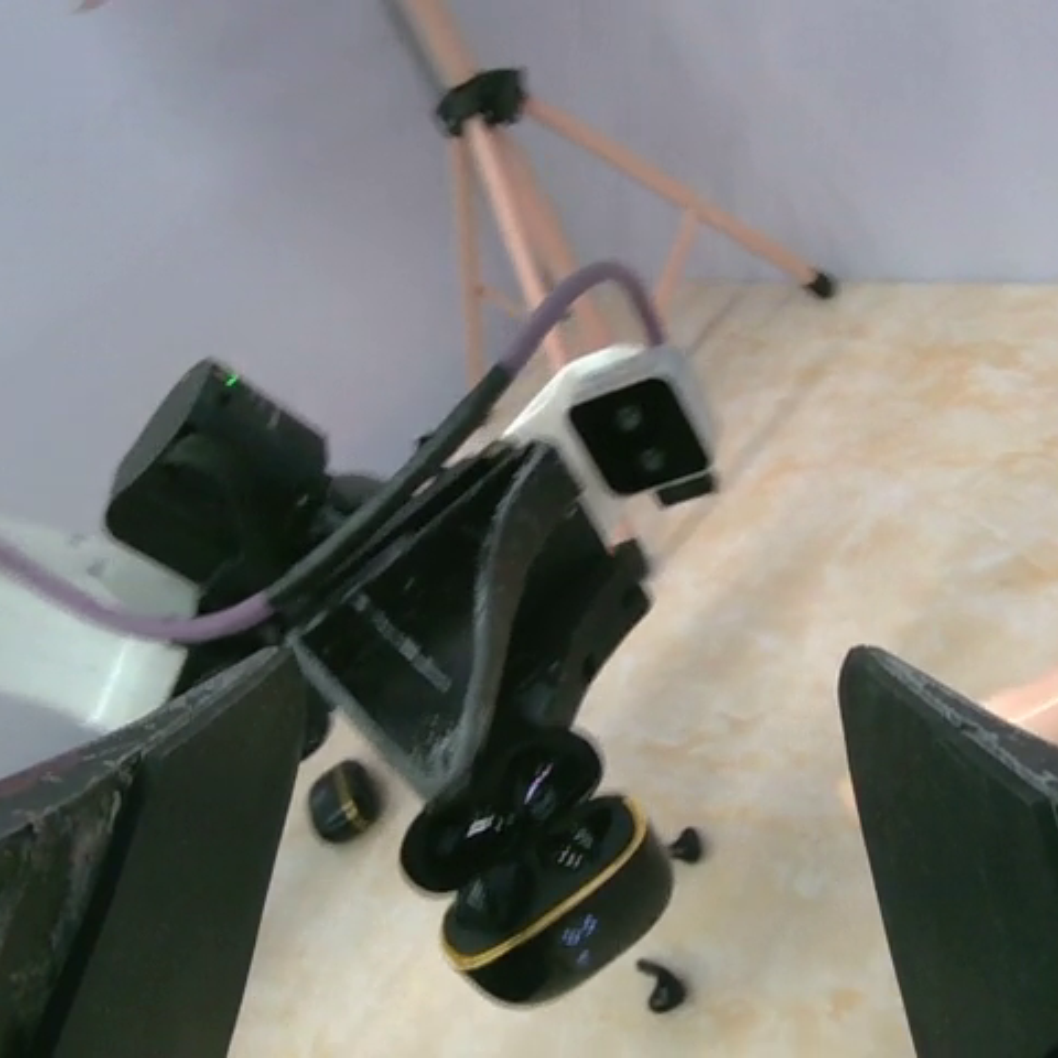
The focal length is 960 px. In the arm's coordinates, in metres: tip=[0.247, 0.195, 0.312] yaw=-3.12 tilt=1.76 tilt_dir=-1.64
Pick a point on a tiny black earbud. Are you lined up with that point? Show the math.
Tiny black earbud: at (671, 992)
Spot straight below the gripper: below the picture
Gap right in the picture: about -0.092 m
Gap up in the picture: about 0.099 m
Picture right, in the arm's axes = (cos(yaw), sin(yaw)) = (cos(-3.12), sin(-3.12)) = (-1.000, -0.022)
Picture up, in the arm's axes = (-sin(yaw), cos(yaw)) = (0.022, -1.000)
Move = gap right * picture right + gap up * picture up = -0.092 * (-1.000, -0.022) + 0.099 * (0.022, -1.000) = (0.094, -0.097) m
Target = tip + move = (0.247, 0.195) + (0.094, -0.097) = (0.341, 0.098) m
Distance to move = sqrt(0.094^2 + (-0.097)^2) = 0.135 m
Lined up (within 0.02 m)? 0.135 >= 0.02, so no
